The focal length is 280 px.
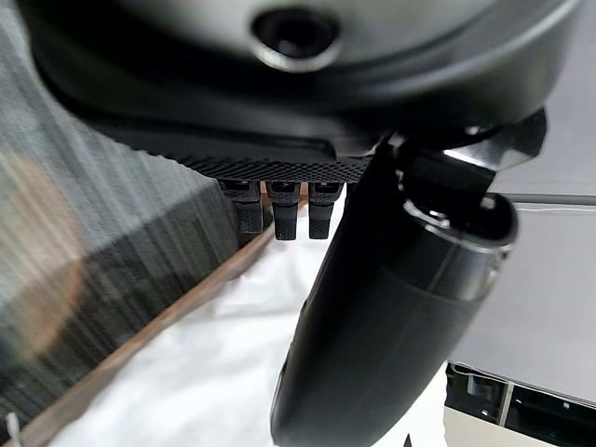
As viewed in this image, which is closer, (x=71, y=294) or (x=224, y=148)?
(x=224, y=148)

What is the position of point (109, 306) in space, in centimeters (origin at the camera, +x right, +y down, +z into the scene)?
(-50.2, 17.9, 70.0)

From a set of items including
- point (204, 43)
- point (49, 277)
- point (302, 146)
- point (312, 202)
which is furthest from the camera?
point (49, 277)

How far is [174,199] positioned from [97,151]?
20.7 centimetres

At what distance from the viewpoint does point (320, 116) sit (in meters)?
0.05

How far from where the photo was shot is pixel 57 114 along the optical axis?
56.3 centimetres

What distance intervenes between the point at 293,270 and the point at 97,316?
0.60 meters

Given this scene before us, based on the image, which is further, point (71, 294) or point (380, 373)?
point (71, 294)

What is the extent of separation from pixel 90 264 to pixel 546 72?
827 mm

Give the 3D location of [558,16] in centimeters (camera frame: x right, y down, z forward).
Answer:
(3.6, -3.2, 4.0)

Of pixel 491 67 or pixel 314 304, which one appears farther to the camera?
pixel 314 304

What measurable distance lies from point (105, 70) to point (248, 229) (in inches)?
5.24

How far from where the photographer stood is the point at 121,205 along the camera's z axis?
68.5cm

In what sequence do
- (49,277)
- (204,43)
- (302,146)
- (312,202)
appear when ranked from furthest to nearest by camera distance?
(49,277)
(312,202)
(302,146)
(204,43)

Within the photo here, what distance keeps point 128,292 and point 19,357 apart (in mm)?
231

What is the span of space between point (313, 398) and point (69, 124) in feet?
2.51

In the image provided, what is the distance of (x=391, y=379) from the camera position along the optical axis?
6.5cm

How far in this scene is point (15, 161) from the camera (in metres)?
0.53

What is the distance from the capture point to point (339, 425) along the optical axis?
0.240ft

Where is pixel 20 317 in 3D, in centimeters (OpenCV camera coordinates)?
(-59.5, 16.9, 56.7)

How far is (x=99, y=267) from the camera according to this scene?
0.67 meters

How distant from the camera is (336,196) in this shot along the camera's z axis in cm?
14.5

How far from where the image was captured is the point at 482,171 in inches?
2.31
